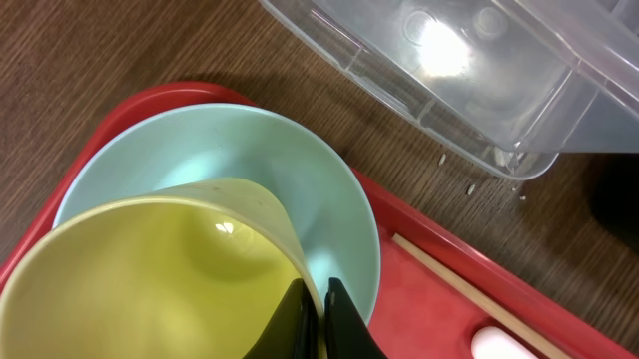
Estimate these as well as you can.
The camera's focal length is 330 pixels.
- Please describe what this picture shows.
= A yellow cup-like container is held by a dark gripper above a pale blue round dish on a red tray, with a clear plastic container nearby on a brown wood-grain surface.
- Distance of the small dish located at x=300, y=170 from the lens (mm)? Leave out the unit.
= 131
- How far would I have to move to get from the small dish located at x=300, y=170 to the yellow cup located at x=150, y=269 in a straight line (mm)? Leave out the unit.
= 65
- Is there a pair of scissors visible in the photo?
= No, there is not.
